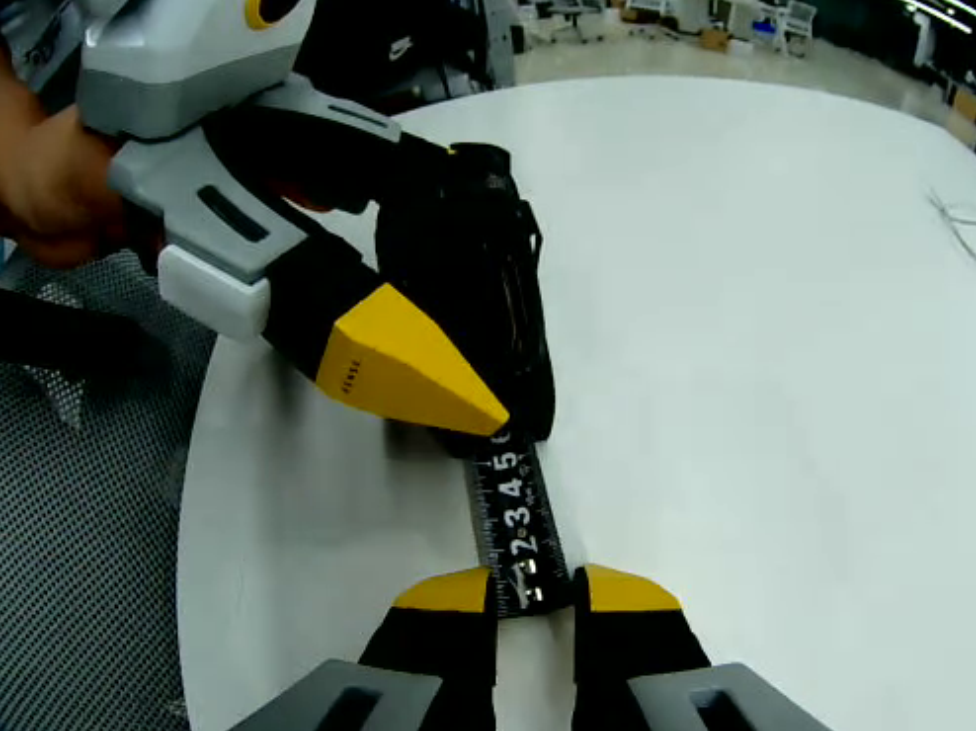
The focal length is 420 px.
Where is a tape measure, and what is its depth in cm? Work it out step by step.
Location: (514, 520)
Edges: (477, 535), (552, 514)
Apparent span = √((552 − 477)² + (535 − 514)²) = 78 px
True span ≈ 2.3 cm
Depth = focal length × true span ÷ apparent span = 420 × 2.3 ÷ 78 = 12.4 cm
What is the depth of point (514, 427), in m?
0.140
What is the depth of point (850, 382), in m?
0.156
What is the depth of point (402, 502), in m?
0.144
